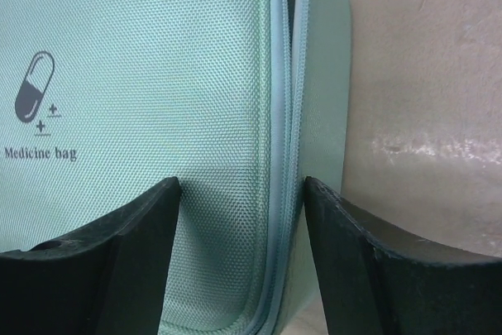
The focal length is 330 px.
Prompt: What's the remaining forward stroke to the kit at pixel [138, 67]? (in m)
Response: ~0.047 m

Prompt: what sideways move puts the gripper in line with the kit at pixel [138, 67]? (in m)
Response: left by 0.049 m

